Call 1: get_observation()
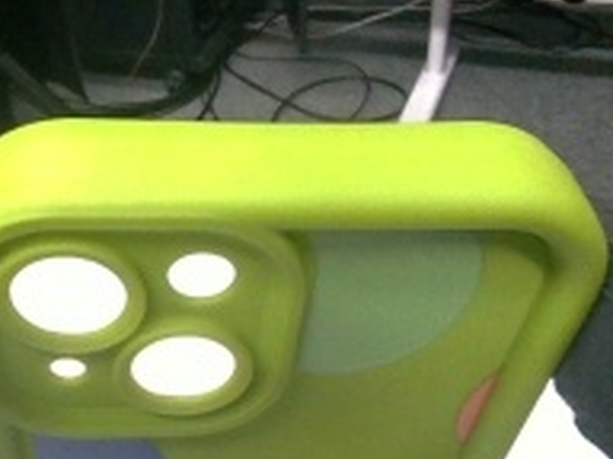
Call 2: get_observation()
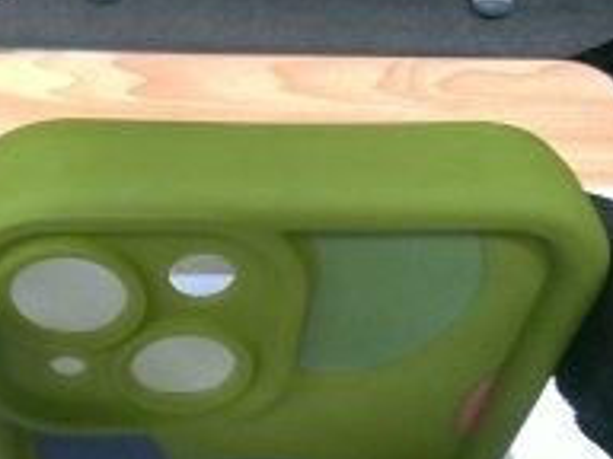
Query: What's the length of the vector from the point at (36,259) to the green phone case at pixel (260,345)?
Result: 0.027 meters
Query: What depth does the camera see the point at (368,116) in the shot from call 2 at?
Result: 0.335 meters
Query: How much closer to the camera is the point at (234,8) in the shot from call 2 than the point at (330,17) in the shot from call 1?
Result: 0.747 meters
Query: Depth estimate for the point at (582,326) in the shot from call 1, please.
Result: 0.091 meters
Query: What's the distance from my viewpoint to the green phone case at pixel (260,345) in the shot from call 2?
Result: 0.080 meters
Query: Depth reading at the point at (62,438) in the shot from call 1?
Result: 0.086 meters
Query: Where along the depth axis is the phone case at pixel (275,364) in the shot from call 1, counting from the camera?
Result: 0.081 meters
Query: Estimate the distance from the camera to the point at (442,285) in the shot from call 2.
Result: 0.080 meters
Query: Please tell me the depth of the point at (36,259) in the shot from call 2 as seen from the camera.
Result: 0.068 meters
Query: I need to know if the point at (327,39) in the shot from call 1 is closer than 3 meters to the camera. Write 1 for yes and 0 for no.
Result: 1
